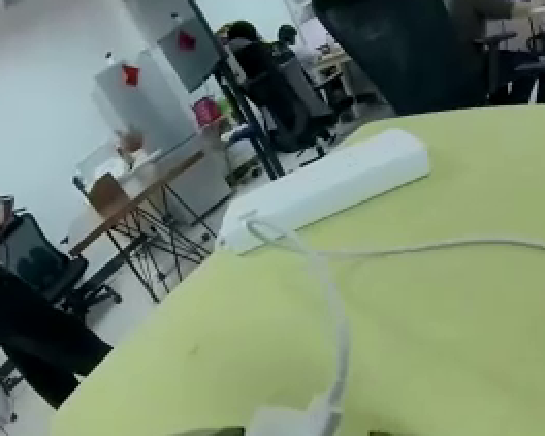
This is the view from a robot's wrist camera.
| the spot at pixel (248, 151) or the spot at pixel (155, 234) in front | spot at pixel (155, 234) |
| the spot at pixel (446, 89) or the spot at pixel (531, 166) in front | spot at pixel (531, 166) |
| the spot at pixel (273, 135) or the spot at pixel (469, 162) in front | spot at pixel (469, 162) |
